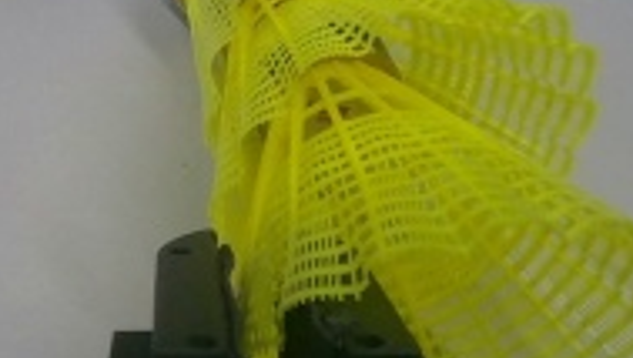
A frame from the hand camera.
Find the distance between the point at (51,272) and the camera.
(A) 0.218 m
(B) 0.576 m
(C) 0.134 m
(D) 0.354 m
C

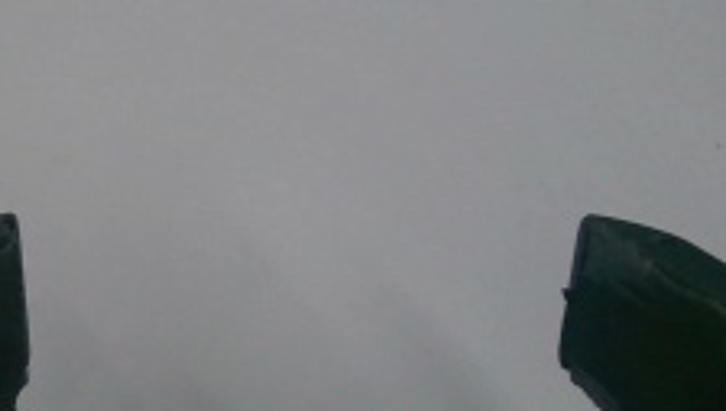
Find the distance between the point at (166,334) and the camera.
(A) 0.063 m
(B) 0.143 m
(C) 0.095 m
B

